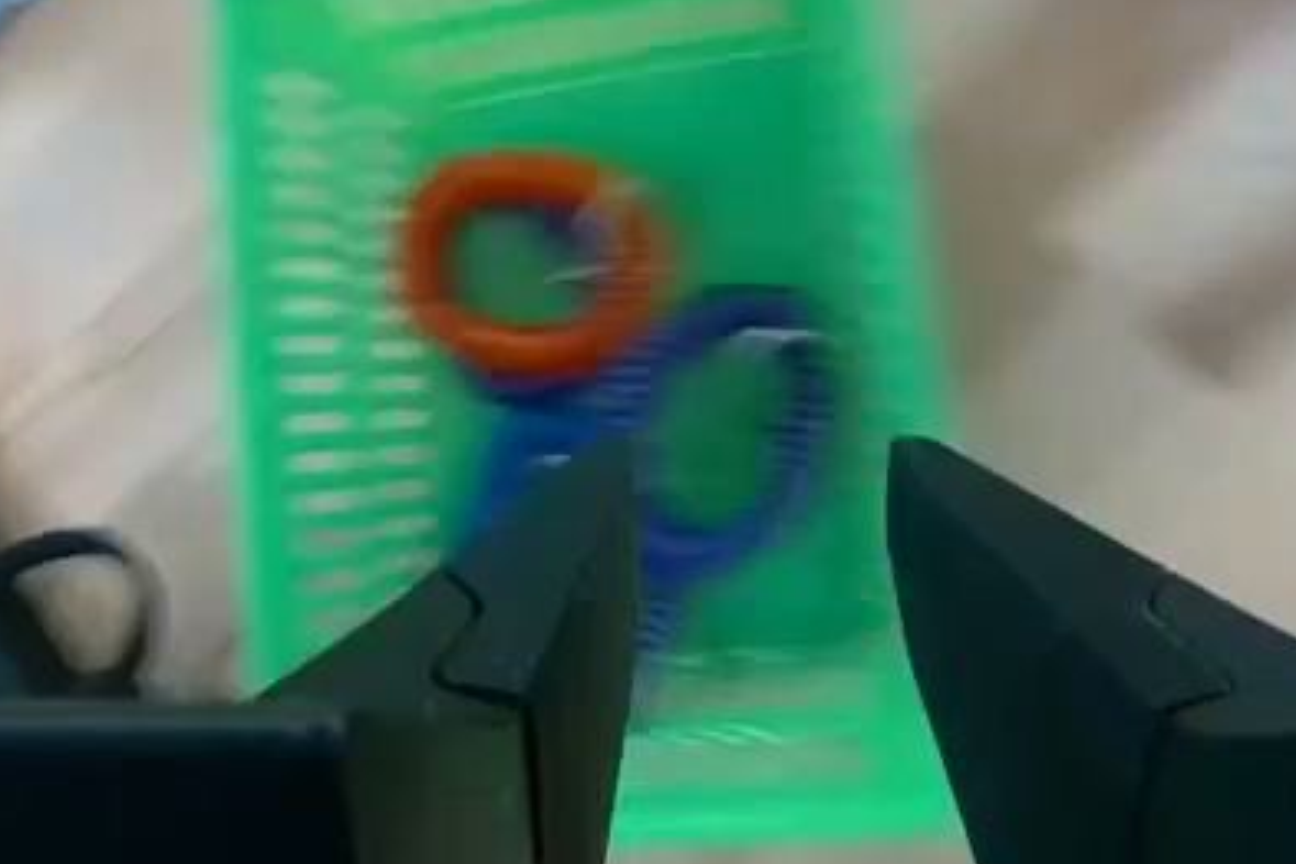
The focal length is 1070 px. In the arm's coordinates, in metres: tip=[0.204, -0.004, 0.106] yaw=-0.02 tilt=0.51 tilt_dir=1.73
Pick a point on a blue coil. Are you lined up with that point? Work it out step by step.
Blue coil: pixel (720, 446)
Spot straight below the gripper: (763, 482)
Error right in the picture ~ -0.008 m
Error up in the picture ~ 0.007 m
Picture right, in the arm's axes = (cos(yaw), sin(yaw)) = (cos(-0.02), sin(-0.02)) = (1.000, -0.020)
Picture up, in the arm's axes = (-sin(yaw), cos(yaw)) = (0.020, 1.000)
Move = error right * picture right + error up * picture up = -0.008 * (1.000, -0.020) + 0.007 * (0.020, 1.000) = (-0.008, 0.007) m
New position = tip + move = (0.204, -0.004) + (-0.008, 0.007) = (0.196, 0.003) m
Distance to move = sqrt((-0.008)**2 + 0.007**2) = 0.011 m
Lined up (within 0.02 m)? 0.011 < 0.02, so yes
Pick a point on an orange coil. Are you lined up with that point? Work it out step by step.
Orange coil: pixel (529, 268)
Spot straight below the gripper: (763, 482)
Error right in the picture ~ -0.048 m
Error up in the picture ~ 0.044 m
Picture right, in the arm's axes = (cos(yaw), sin(yaw)) = (cos(-0.02), sin(-0.02)) = (1.000, -0.020)
Picture up, in the arm's axes = (-sin(yaw), cos(yaw)) = (0.020, 1.000)
Move = error right * picture right + error up * picture up = -0.048 * (1.000, -0.020) + 0.044 * (0.020, 1.000) = (-0.047, 0.045) m
New position = tip + move = (0.204, -0.004) + (-0.047, 0.045) = (0.157, 0.041) m
Distance to move = sqrt((-0.047)**2 + 0.045**2) = 0.065 m
Lined up (within 0.02 m)? 0.065 >= 0.02, so no
